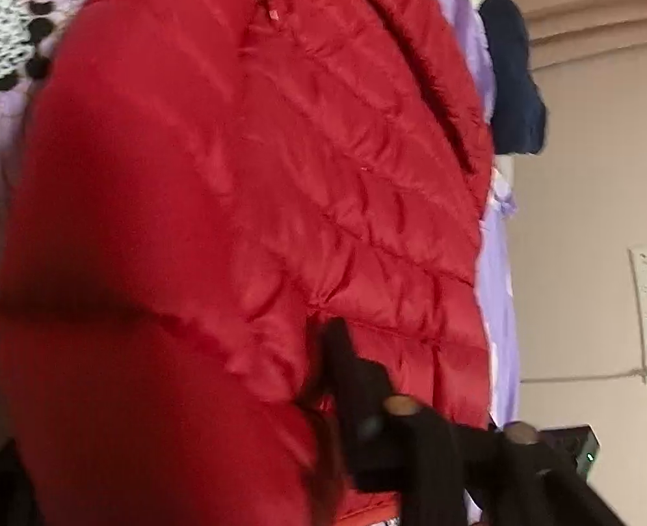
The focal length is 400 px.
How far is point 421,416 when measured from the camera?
0.252 feet

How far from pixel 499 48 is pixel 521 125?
0.140 m

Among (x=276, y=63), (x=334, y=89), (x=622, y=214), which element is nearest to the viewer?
(x=276, y=63)

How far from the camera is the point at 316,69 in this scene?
0.530 feet

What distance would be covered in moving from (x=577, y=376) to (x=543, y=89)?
3.370ft

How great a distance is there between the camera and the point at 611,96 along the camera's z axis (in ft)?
3.502

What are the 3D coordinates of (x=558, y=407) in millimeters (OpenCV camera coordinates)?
(655, 407, 915)

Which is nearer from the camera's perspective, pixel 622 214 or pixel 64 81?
pixel 64 81

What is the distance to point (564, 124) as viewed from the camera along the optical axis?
117.2 centimetres

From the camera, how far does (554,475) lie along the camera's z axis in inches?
2.66

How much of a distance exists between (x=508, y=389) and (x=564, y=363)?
1.680 feet

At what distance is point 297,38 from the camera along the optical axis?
15.9cm

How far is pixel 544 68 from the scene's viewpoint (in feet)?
4.189

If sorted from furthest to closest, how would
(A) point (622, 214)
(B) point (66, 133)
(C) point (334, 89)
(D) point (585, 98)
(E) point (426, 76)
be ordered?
(D) point (585, 98), (A) point (622, 214), (E) point (426, 76), (C) point (334, 89), (B) point (66, 133)

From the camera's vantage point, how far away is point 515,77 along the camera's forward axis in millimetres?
583

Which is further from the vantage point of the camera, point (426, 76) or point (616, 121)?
point (616, 121)

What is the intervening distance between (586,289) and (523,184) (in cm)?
42.1

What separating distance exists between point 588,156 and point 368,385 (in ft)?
4.531

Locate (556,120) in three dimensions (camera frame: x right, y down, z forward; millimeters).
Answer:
(854, -486, 1194)

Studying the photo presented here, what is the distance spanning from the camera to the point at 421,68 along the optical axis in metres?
0.242

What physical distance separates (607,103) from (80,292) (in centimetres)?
157.3

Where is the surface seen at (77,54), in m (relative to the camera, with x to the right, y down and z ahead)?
(-0.057, -0.048, 0.071)

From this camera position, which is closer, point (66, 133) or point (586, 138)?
point (66, 133)
